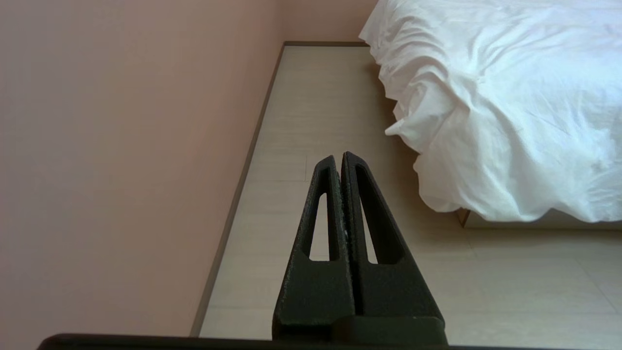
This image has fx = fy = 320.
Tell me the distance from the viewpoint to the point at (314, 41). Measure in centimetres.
288.8cm
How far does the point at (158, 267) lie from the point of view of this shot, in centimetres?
65.2cm
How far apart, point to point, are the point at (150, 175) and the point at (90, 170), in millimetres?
172mm
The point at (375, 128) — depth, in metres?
1.734m
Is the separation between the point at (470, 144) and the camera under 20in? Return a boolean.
false
